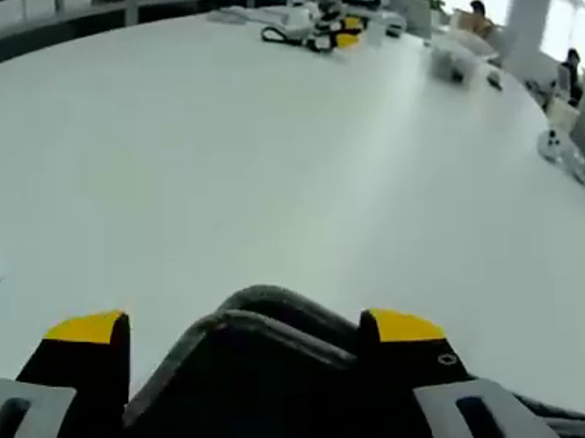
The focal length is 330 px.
Input: Out of the point at (429, 316) and the point at (494, 222), which is closer in?
Output: point at (429, 316)
Input: Guess how far the point at (169, 37) is from the lens. Use inches.
Output: 24.9
Input: Is the point at (448, 34) nearer than 10 inches to the camera or not? Return a boolean.
Output: false
